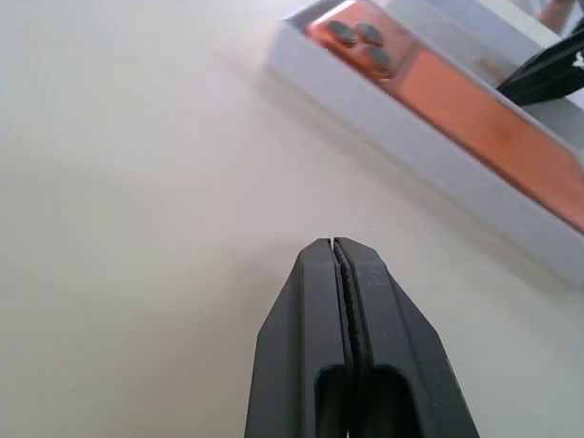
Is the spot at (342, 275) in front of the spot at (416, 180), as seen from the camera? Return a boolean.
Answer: True
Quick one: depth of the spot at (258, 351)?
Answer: 6.2 cm.
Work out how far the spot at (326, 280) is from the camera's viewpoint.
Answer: 7.2 cm.
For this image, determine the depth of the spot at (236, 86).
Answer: 15.9 cm.
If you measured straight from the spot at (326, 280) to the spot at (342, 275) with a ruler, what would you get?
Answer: 0.5 cm.
